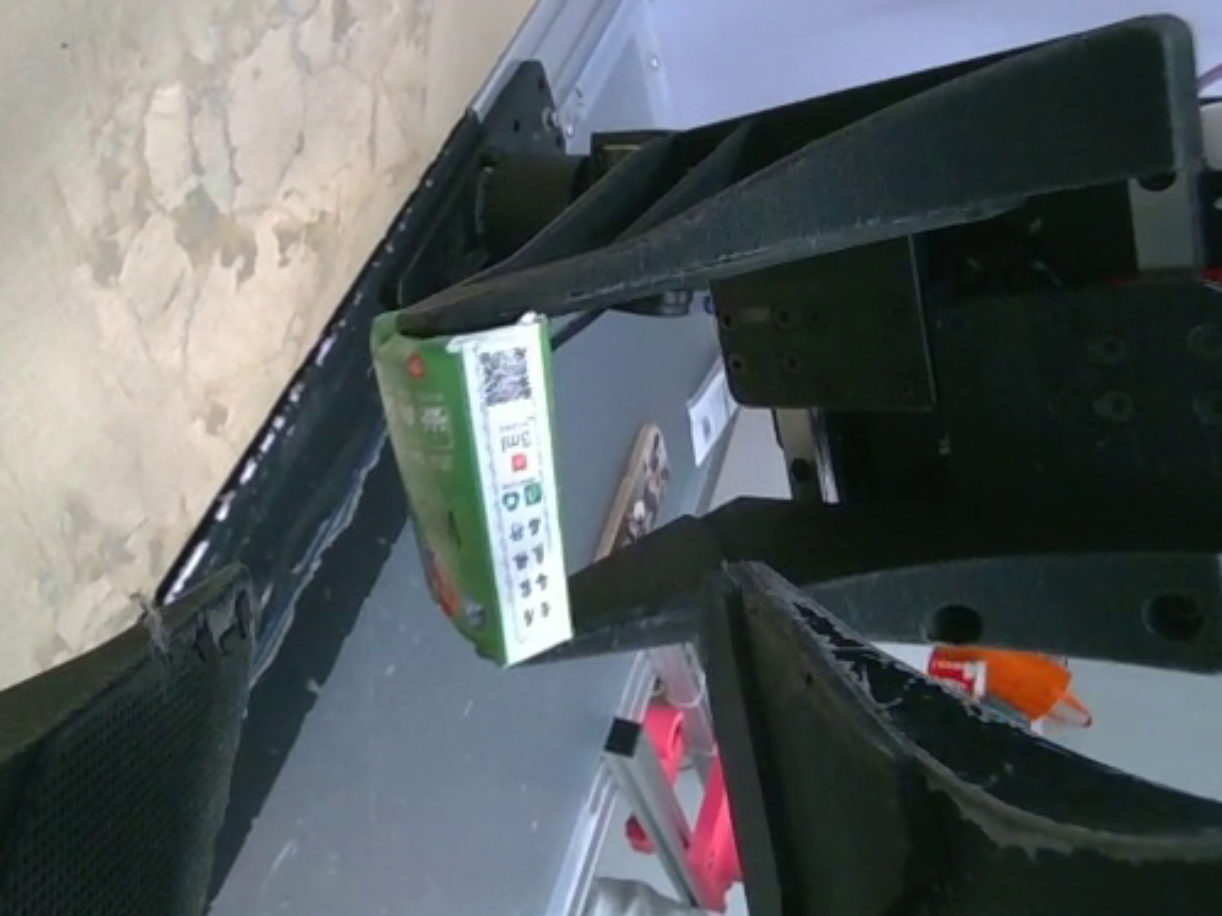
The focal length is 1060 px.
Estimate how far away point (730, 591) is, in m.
0.145
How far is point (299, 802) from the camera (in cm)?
47.5
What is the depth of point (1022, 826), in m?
0.062
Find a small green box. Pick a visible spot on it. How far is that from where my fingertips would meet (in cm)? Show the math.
Where the fingertips would meet: pixel (498, 585), depth ≈ 14.8 cm
Small green box: pixel (464, 383), depth ≈ 16.5 cm
Ahead = object depth − fingertip depth = 16.5 − 14.8 = 1.7 cm
Right of the fingertips ≈ -0.6 cm
Down from the fingertips ≈ -2.9 cm
Straight-line distance = √(ahead² + right² + down²) = √(1.7² + (-0.6)² + (-2.9)²) = 3.4 cm
